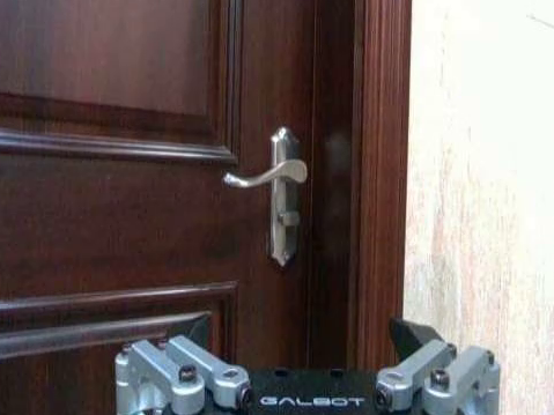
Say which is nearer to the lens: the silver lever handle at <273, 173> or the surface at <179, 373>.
The surface at <179, 373>.
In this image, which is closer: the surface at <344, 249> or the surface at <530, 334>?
The surface at <344, 249>.
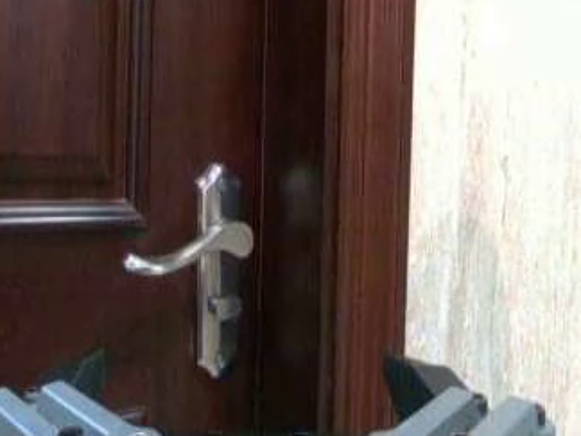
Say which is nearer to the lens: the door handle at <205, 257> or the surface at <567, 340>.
The door handle at <205, 257>.
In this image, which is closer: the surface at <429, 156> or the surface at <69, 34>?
The surface at <69, 34>.
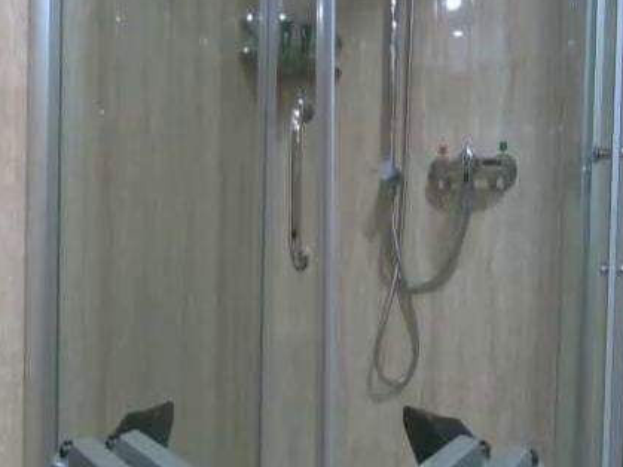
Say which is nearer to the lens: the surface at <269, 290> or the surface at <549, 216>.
The surface at <269, 290>.
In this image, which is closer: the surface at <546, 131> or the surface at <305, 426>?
The surface at <305, 426>.
